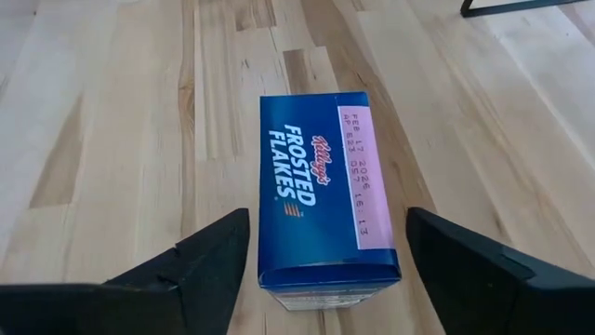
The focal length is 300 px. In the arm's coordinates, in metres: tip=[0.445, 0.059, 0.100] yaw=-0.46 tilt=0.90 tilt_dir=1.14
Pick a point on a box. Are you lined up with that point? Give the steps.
Box: pixel (327, 254)
Where the gripper would land, going straight down: (332, 218)
Offset right in the picture ≈ -0.003 m
Offset up in the picture ≈ -0.017 m
Picture right, in the arm's axes = (cos(yaw), sin(yaw)) = (cos(-0.46), sin(-0.46)) = (0.896, -0.444)
Picture up, in the arm's axes = (-sin(yaw), cos(yaw)) = (0.444, 0.896)
Move = offset right · picture right + offset up · picture up = -0.003 · (0.896, -0.444) + (-0.017) · (0.444, 0.896) = (-0.010, -0.014) m
New position = tip + move = (0.445, 0.059) + (-0.010, -0.014) = (0.435, 0.045) m
Length of the move = √((-0.010)² + (-0.014)²) = 0.017 m
Lined up (within 0.02 m)? 0.017 < 0.02, so yes
